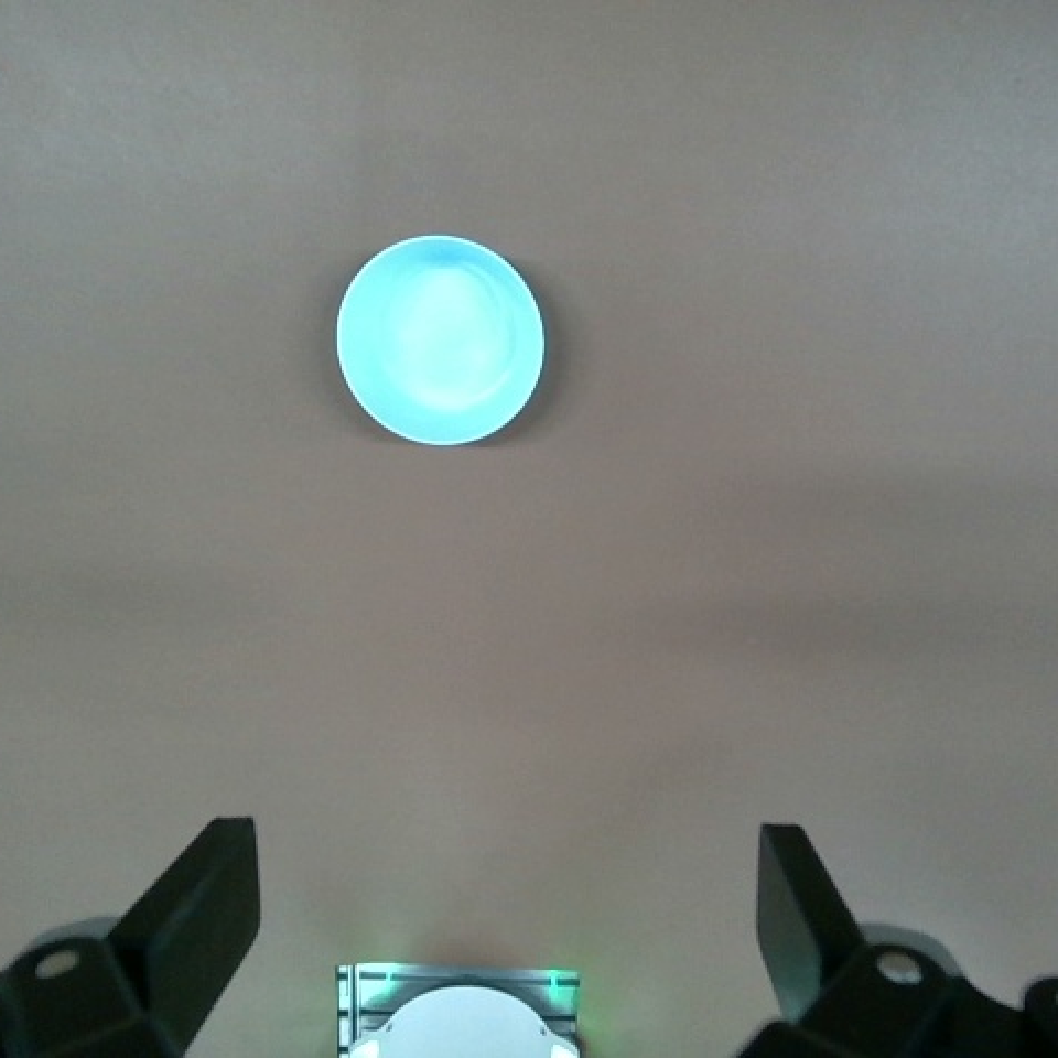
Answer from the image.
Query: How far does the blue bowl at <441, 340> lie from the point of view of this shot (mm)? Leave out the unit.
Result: 534
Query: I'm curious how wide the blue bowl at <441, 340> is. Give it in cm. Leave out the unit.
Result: 12.1
